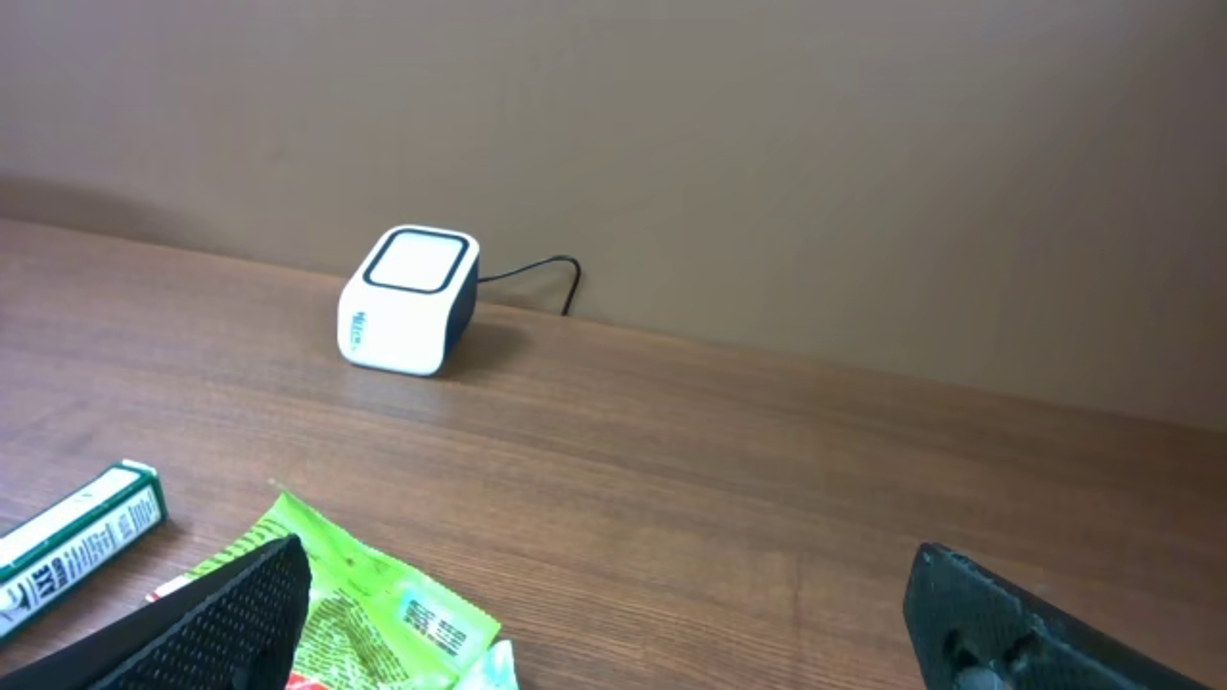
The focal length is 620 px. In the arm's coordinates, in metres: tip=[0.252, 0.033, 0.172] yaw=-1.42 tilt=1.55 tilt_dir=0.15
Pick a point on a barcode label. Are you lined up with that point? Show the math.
Barcode label: pixel (41, 583)
Going straight down, the gripper lands: below the image
Offset right in the image ≈ -0.228 m
Offset up in the image ≈ 0.126 m
Image right, in the arm's axes = (cos(yaw), sin(yaw)) = (cos(-1.42), sin(-1.42)) = (0.150, -0.989)
Image up, in the arm's axes = (-sin(yaw), cos(yaw)) = (0.989, 0.150)
Move = offset right × image right + offset up × image up = -0.228 × (0.150, -0.989) + 0.126 × (0.989, 0.150) = (0.090, 0.244) m
Target = tip + move = (0.252, 0.033) + (0.090, 0.244) = (0.342, 0.277) m
Distance to move = √(0.090² + 0.244²) = 0.260 m
Lined up (within 0.02 m)? 0.260 ≥ 0.02, so no
